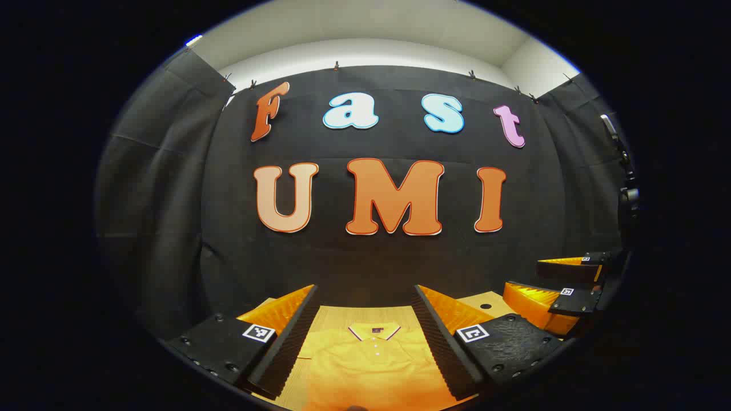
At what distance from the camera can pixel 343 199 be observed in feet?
2.396

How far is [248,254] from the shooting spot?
698mm

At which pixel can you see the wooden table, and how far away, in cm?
[342,315], 60.6 cm

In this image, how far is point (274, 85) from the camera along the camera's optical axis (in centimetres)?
73.5

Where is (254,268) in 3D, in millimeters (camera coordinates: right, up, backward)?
(-515, -311, -697)

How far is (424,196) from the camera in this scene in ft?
2.363

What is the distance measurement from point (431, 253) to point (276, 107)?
1.109 metres

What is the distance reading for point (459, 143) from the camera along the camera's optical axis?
0.693 metres

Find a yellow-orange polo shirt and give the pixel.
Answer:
[371, 365]

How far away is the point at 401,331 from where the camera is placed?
1.535 feet

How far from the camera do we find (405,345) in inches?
15.20

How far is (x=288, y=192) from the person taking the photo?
0.723 m

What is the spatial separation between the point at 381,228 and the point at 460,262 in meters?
0.423

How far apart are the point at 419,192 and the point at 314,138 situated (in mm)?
521

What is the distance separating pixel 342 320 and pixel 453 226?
62.5cm

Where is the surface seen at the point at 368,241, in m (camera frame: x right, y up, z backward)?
(0.011, -0.148, -0.732)
